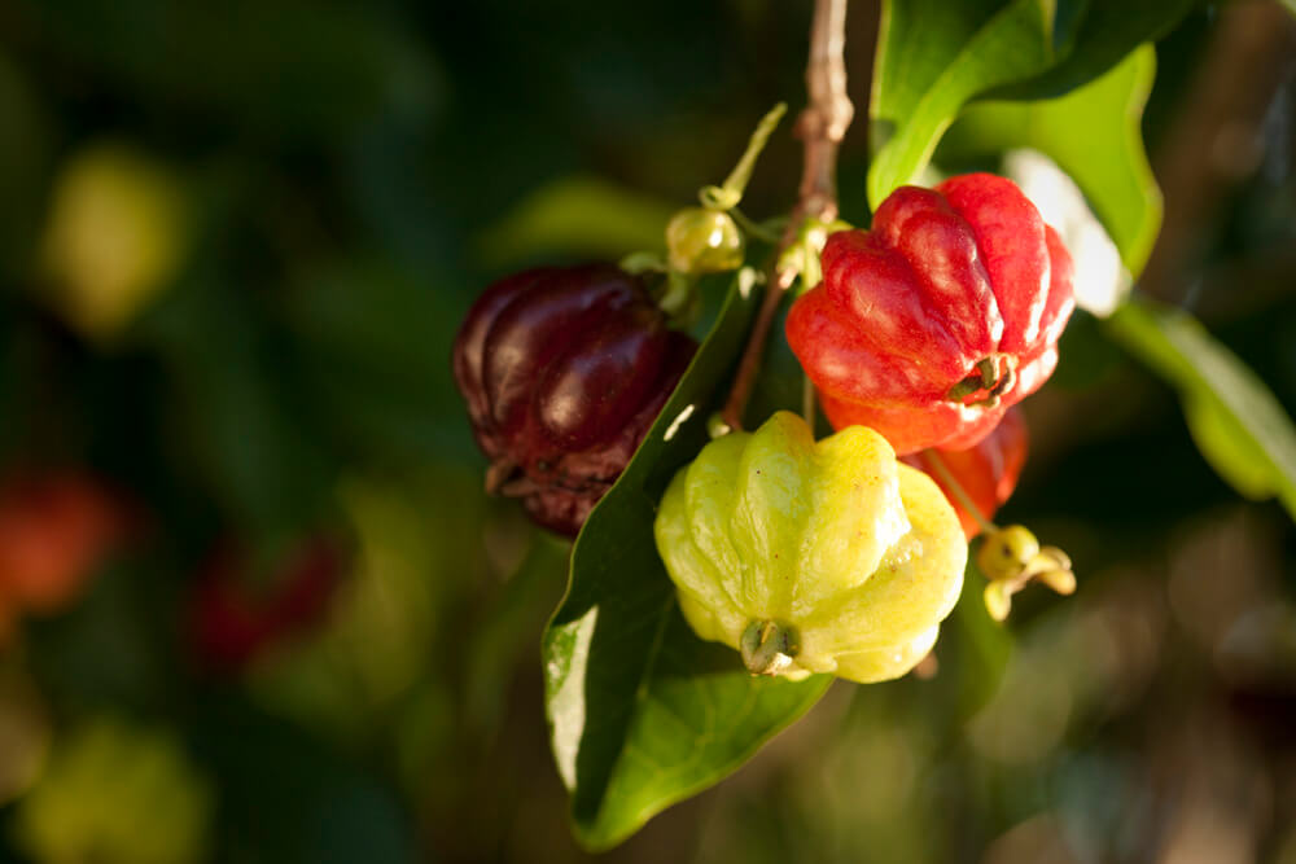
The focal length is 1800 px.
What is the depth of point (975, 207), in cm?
14.5
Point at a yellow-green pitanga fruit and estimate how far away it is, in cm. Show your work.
Position in the image: (813, 552)
Edges: (662, 503), (955, 599)
Apparent span = √((955 − 662)² + (599 − 503)²) = 308 px
Actual span ≈ 2.4 cm
Depth = focal length × actual span ÷ apparent span = 1800 × 2.4 ÷ 308 = 14.0 cm
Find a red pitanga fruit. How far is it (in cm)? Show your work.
Position in the image: (935, 314)
Edges: (826, 412), (1041, 220)
Apparent span = √((1041 − 826)² + (412 − 220)²) = 288 px
Actual span ≈ 2.3 cm
Depth = focal length × actual span ÷ apparent span = 1800 × 2.3 ÷ 288 = 14.4 cm
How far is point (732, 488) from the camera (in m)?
0.141
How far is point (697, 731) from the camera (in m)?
0.163
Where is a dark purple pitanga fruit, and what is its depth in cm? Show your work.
Position in the image: (565, 384)
Edges: (534, 518), (594, 264)
Apparent span = √((594 − 534)² + (518 − 264)²) = 261 px
Actual span ≈ 2.3 cm
Depth = focal length × actual span ÷ apparent span = 1800 × 2.3 ÷ 261 = 15.9 cm
